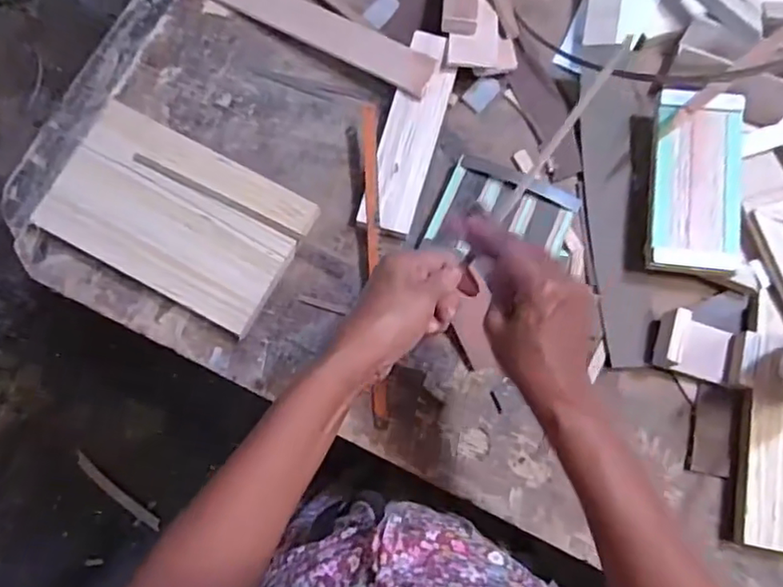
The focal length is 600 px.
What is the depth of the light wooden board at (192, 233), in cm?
57.6
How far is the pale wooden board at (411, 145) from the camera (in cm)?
59.0
